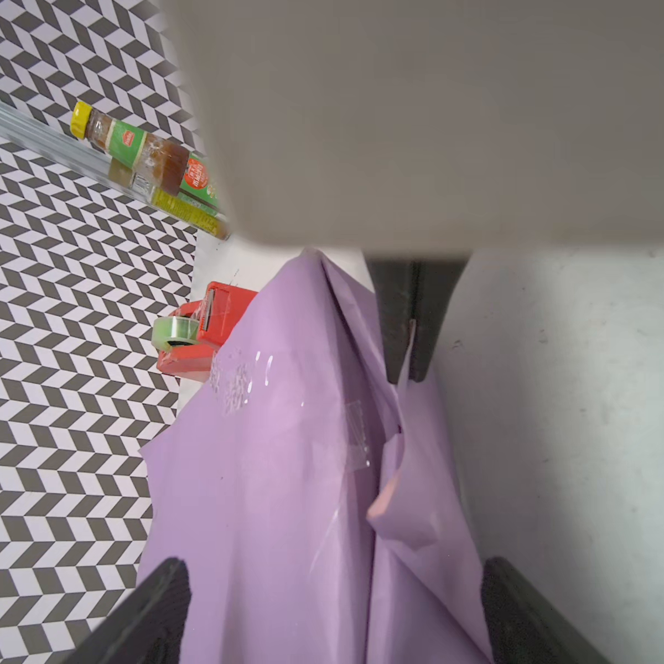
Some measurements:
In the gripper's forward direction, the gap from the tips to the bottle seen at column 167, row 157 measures 15.9 inches.
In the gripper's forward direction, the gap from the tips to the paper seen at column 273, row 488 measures 1.0 inches.
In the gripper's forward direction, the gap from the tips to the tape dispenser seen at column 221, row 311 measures 8.7 inches.
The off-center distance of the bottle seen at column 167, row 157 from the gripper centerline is 6.5 inches to the left.
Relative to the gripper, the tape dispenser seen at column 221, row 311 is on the left.
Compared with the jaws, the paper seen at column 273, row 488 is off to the left.
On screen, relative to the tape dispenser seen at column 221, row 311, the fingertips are lower.
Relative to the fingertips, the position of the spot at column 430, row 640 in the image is lower.
